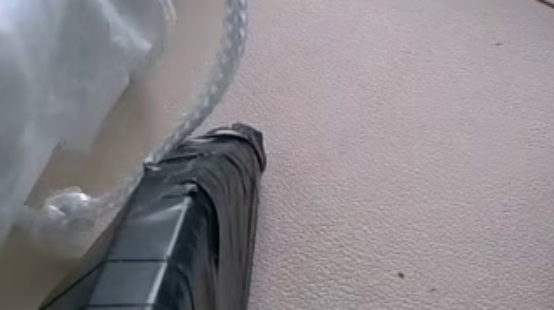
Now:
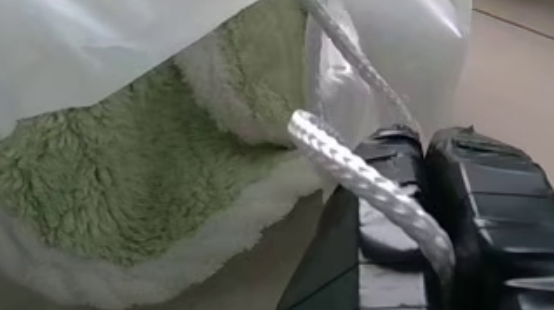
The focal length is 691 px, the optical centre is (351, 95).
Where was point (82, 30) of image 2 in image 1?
out of view
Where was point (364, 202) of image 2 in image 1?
on the gripper
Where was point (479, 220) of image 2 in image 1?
on the gripper
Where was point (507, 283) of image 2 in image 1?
on the gripper
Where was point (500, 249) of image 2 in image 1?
on the gripper
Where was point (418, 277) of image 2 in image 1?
on the gripper
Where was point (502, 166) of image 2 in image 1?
on the gripper
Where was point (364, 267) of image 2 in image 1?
on the gripper
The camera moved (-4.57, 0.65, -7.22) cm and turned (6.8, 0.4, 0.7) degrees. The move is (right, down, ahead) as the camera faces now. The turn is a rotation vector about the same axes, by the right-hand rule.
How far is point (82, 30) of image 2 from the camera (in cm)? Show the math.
In image 1: out of view, so can't triangulate
Depth by eye ~ 9.7 cm
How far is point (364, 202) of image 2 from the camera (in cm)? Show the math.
In image 1: it moves with the camera, so can't triangulate
Depth by eye ~ 7.0 cm
